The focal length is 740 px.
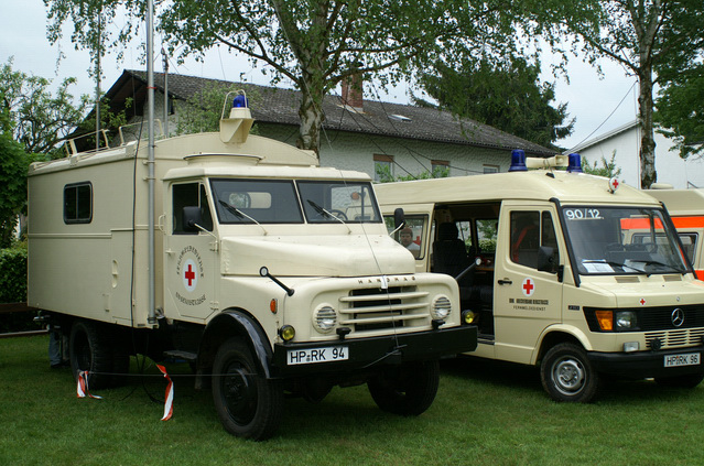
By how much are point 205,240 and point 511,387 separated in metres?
4.34

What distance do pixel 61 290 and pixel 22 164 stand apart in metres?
1.97

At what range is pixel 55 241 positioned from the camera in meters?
9.90

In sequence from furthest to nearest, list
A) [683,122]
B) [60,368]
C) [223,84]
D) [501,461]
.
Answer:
[223,84] > [683,122] > [60,368] > [501,461]

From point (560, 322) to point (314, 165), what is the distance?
133 inches

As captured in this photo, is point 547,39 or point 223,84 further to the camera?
point 223,84

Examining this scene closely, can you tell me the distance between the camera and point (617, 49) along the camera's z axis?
2012cm

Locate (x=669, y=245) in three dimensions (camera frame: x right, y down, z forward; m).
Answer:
(3.78, 0.14, 8.81)

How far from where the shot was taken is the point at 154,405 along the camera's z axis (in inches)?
325

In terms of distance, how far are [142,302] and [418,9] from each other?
9.52 m

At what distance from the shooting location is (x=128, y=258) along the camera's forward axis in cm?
816

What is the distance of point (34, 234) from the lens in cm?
1051

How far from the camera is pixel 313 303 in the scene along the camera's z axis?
6176mm

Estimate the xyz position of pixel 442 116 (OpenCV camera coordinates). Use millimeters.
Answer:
(4355, -5629, 35665)

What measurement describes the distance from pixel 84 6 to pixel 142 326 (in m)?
10.4

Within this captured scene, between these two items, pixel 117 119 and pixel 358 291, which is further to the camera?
pixel 117 119

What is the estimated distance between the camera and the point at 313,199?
7.67 meters

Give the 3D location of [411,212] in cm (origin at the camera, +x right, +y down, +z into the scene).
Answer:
(85, -30, 1057)

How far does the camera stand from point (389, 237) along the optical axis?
7.77 meters

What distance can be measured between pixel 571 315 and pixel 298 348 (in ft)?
11.6

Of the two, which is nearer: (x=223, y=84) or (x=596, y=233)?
(x=596, y=233)

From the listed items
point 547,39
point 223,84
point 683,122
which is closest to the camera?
point 547,39

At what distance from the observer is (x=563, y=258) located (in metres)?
8.25
